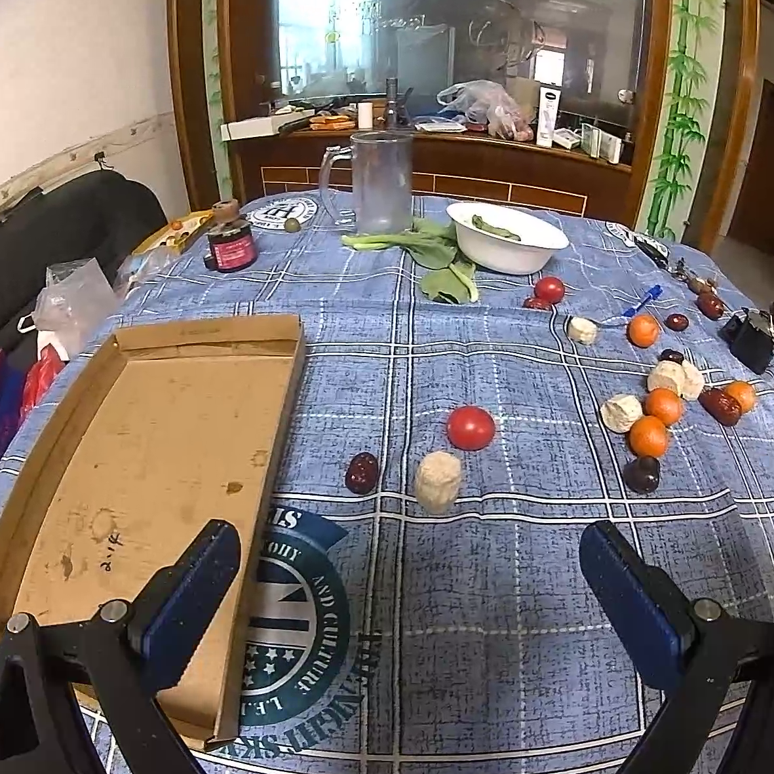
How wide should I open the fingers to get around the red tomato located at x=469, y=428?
~3.2 cm
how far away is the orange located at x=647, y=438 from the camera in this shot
~25.5 cm
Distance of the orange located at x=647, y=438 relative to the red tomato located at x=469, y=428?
~13.3 cm
